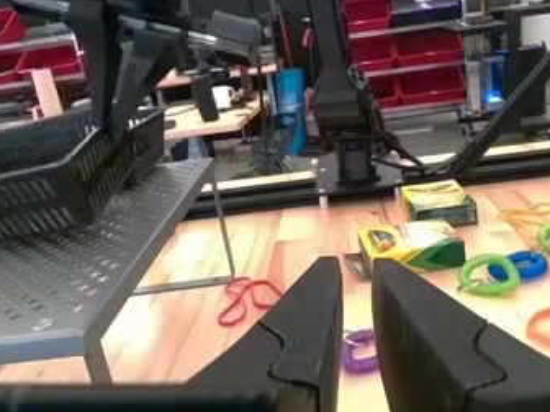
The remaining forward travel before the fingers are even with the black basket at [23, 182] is 0.22 metres.
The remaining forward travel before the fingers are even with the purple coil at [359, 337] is 0.27 metres.
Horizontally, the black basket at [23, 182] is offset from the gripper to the left.
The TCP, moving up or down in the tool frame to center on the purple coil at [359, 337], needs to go 0.21 metres down.
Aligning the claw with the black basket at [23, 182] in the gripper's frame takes 0.19 metres left and 0.05 metres down.
